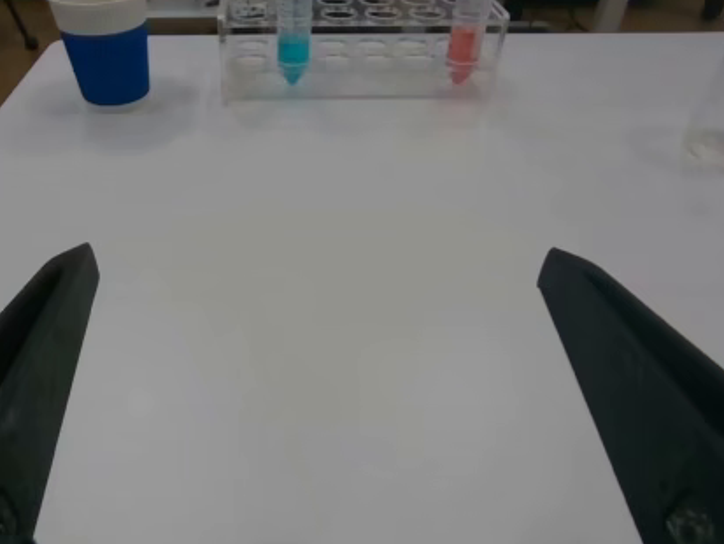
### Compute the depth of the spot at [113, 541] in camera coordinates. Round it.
21 cm

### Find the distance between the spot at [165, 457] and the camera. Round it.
24 cm

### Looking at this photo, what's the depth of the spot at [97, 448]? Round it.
24 cm

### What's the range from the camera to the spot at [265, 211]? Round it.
38 cm

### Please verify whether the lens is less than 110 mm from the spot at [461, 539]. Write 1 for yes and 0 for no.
0

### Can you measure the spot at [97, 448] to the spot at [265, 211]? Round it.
19 cm

